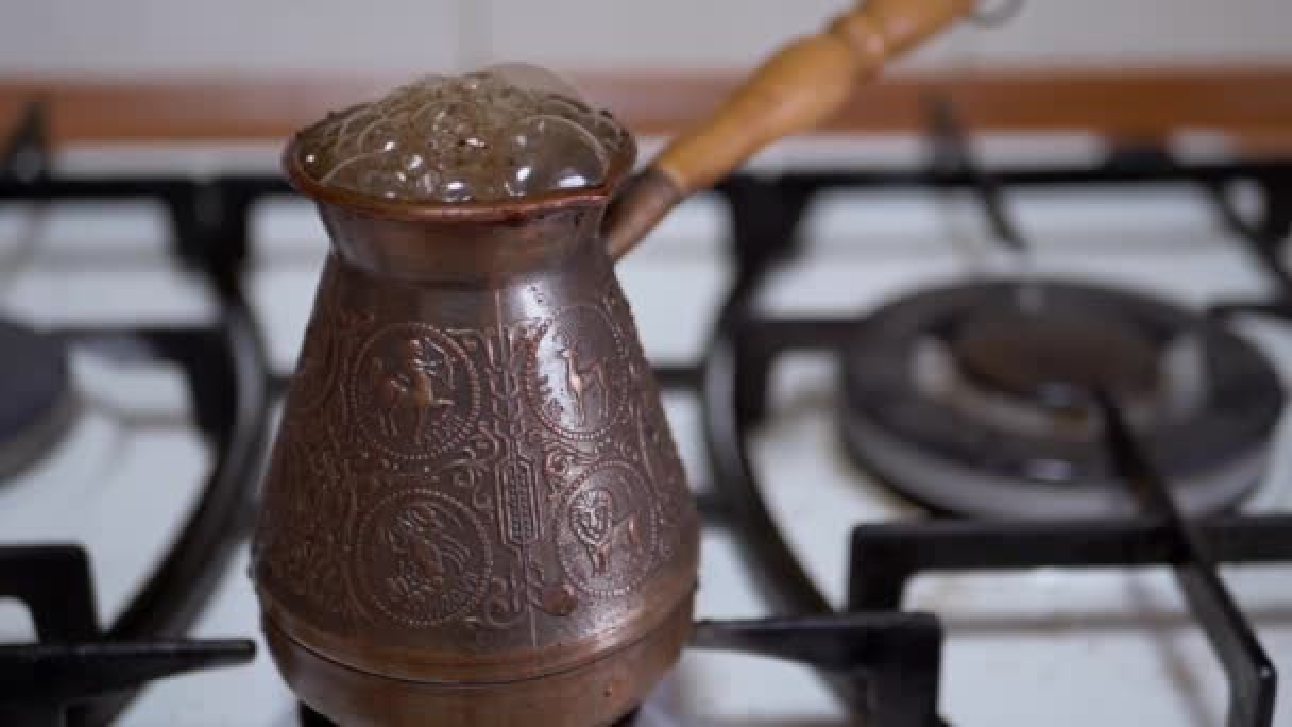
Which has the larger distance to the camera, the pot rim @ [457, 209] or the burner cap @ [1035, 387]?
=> The burner cap
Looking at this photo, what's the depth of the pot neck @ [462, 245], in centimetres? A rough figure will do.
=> 41 cm
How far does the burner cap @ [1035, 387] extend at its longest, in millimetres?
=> 115 mm
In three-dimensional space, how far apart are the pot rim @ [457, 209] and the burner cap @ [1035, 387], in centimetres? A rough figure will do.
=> 23 cm
